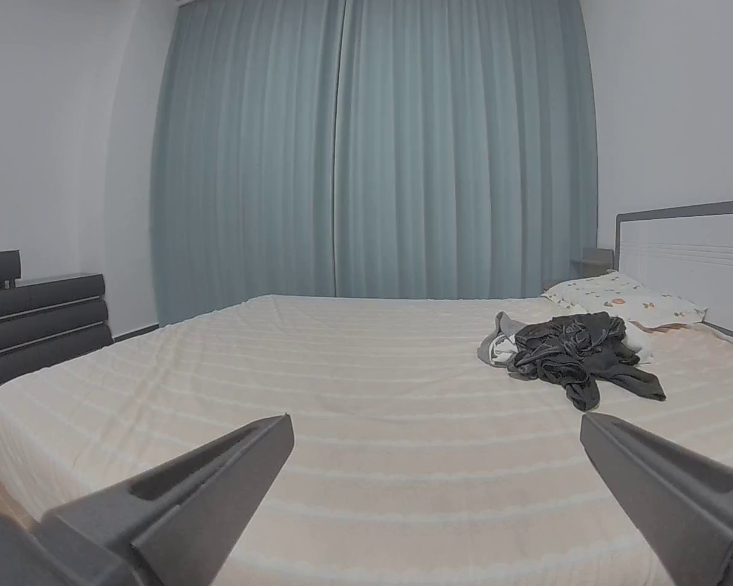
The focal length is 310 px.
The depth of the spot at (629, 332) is 0.626m.
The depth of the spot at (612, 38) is 1.078m.
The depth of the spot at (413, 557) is 0.279m.
